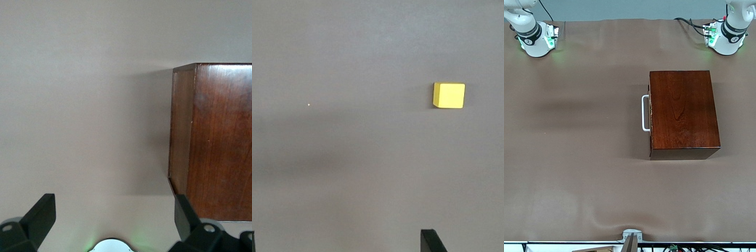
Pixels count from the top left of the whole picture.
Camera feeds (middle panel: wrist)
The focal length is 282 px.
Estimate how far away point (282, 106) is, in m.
0.619
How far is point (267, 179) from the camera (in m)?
0.661
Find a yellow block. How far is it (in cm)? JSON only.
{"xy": [448, 95], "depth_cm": 56.1}
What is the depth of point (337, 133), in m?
0.631
